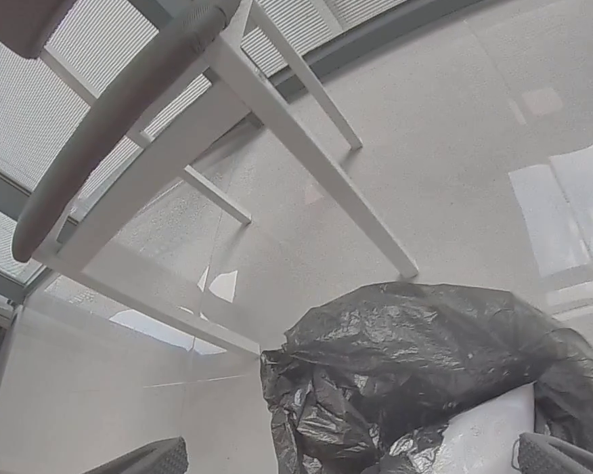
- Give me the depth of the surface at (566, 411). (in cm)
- 15.2 centimeters
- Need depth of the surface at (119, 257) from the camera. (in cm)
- 139.0 centimeters
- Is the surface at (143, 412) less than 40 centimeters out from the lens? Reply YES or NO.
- NO
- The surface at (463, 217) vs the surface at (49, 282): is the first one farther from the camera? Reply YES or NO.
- NO
